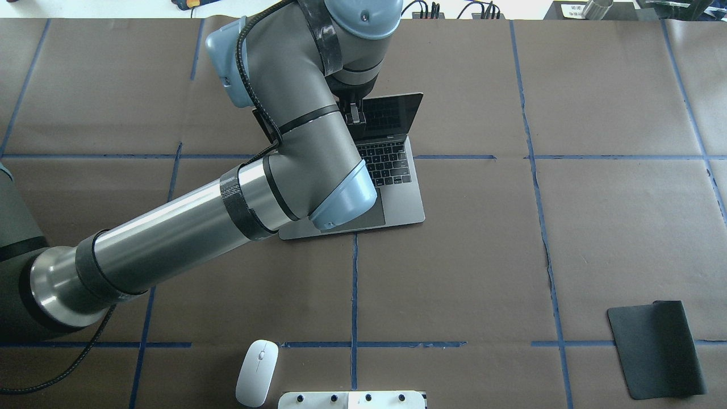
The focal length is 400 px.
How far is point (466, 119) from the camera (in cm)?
93.6
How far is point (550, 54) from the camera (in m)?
1.001
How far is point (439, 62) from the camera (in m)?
0.988
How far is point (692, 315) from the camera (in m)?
0.774
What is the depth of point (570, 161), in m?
0.897
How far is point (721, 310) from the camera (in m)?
0.786
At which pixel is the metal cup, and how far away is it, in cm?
(596, 9), 107.9 cm
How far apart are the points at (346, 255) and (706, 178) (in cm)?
82.3
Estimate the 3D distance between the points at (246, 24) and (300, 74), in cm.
6.6
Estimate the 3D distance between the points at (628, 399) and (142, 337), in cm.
91.4
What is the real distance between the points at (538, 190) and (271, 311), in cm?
61.6
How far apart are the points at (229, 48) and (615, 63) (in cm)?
100.2
